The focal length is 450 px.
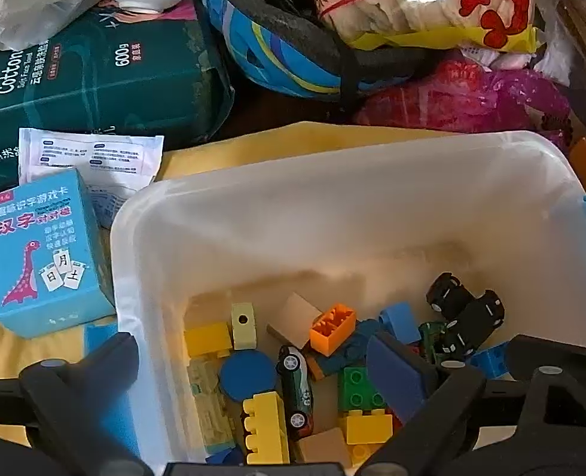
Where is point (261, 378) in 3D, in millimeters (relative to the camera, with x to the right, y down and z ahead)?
(-20, 90, 277)

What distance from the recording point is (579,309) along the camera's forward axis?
24.0 centimetres

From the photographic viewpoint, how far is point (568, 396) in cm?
7.9

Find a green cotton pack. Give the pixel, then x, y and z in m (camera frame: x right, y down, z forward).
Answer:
(85,84), at (-0.159, -0.121, 0.304)

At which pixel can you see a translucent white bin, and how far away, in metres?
(348, 173), 0.225 metres

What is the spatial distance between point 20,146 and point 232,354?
24.2 cm

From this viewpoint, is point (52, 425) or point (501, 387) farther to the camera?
point (501, 387)

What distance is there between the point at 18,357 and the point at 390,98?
0.392 metres

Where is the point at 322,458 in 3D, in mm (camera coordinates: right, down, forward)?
(21, 139, 258)

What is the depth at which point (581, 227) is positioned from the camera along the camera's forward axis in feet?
0.764

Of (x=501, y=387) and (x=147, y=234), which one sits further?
(x=147, y=234)

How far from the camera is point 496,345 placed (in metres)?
0.320

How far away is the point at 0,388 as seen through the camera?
0.078 meters

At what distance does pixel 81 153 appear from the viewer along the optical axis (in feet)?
1.046

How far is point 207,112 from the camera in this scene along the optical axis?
36.3 centimetres

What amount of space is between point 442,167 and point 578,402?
0.190 metres

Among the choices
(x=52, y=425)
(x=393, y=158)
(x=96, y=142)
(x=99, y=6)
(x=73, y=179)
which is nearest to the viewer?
(x=52, y=425)

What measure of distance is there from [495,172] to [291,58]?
7.11 inches

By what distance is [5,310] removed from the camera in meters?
0.240

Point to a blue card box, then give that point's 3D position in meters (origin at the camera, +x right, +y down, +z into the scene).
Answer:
[43,255], at (-0.162, 0.011, 0.259)
